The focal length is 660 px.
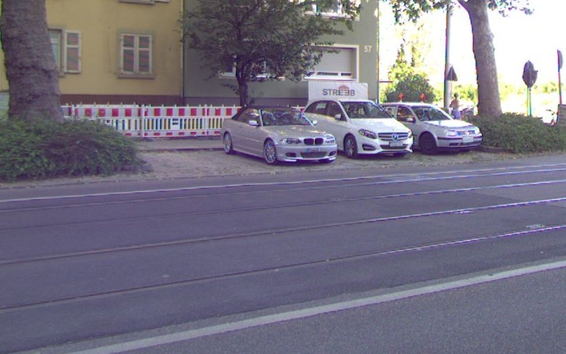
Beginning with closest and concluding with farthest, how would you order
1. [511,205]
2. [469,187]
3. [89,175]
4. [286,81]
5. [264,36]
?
1. [511,205]
2. [469,187]
3. [89,175]
4. [264,36]
5. [286,81]

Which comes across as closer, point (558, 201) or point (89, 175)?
point (558, 201)

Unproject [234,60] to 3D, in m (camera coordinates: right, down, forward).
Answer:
(-1.75, -4.09, 24.25)

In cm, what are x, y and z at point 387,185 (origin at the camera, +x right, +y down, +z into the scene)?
(169, 13, 1058)

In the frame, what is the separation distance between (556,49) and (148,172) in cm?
1415

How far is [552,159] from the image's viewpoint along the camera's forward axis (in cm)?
1509

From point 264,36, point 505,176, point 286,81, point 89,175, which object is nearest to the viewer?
point 505,176

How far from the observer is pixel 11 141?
13.4 metres

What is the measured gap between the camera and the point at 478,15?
21.6 meters

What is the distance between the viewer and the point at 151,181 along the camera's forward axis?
11.6m

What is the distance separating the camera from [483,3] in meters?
21.8

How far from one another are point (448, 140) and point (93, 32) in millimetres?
15175

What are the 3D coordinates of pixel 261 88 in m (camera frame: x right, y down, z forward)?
(-0.95, -3.79, 29.58)

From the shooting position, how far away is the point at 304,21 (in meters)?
26.0

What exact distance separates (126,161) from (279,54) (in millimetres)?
12652

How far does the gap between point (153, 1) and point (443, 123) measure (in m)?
14.5

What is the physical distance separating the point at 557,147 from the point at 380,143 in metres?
6.41

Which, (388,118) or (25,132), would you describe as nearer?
(25,132)

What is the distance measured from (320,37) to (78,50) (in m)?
9.46

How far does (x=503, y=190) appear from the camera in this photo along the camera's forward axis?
9.84m

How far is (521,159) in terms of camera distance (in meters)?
15.3

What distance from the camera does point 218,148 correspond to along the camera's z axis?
18761mm

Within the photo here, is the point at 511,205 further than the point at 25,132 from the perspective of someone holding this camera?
No
